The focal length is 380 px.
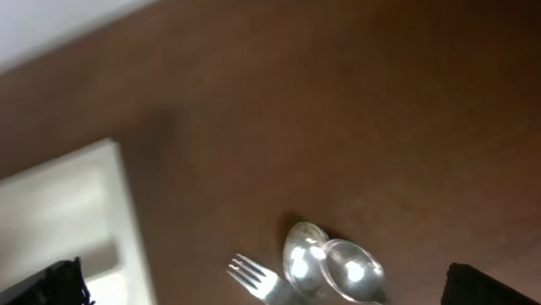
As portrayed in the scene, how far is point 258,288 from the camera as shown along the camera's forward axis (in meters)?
0.348

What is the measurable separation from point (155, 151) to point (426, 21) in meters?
0.323

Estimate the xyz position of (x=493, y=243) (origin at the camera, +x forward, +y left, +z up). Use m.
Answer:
(0.335, -0.195, -0.079)

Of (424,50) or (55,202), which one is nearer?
(55,202)

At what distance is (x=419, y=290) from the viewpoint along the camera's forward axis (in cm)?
33.2

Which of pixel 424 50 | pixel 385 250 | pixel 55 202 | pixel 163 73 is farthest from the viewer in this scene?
pixel 163 73

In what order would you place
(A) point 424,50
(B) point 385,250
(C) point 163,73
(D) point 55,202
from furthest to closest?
(C) point 163,73
(A) point 424,50
(D) point 55,202
(B) point 385,250

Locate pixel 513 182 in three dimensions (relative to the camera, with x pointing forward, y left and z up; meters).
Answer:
(0.348, -0.221, -0.027)

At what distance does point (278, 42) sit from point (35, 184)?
0.941 ft

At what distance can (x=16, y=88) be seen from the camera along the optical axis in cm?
45.2

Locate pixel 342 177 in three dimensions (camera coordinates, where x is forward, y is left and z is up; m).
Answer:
(0.370, -0.069, -0.023)

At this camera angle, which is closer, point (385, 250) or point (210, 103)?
point (385, 250)

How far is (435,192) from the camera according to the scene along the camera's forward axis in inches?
13.96

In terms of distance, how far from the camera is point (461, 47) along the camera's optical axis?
394 mm

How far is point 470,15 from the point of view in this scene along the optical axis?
0.404 metres

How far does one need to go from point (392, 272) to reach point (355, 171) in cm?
9.7

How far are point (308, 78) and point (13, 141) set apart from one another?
1.138 ft

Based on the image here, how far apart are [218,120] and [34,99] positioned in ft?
0.765

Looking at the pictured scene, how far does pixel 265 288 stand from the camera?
0.347 metres

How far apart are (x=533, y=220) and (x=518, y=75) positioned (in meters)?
0.143

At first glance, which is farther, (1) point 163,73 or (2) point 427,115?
(1) point 163,73

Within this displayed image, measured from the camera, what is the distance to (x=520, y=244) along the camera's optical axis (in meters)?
0.332

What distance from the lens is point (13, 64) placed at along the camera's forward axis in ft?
1.517
